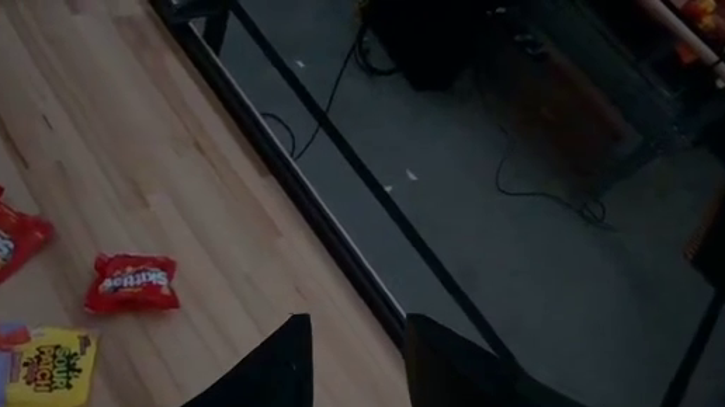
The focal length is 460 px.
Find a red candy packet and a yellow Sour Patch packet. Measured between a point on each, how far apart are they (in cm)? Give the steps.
Red candy packet: at (134, 282), depth ≈ 41.6 cm
Yellow Sour Patch packet: at (52, 362), depth ≈ 36.7 cm
Offset across the image ≈ 7.8 cm
Depth offset = 41.6 - 36.7 = 4.9 cm
Distance = √(offset across the image² + depth offset²) = √(7.8² + 4.9²) = 9.2 cm
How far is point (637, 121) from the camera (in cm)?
230.5
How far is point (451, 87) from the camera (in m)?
2.552
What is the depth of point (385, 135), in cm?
211.4
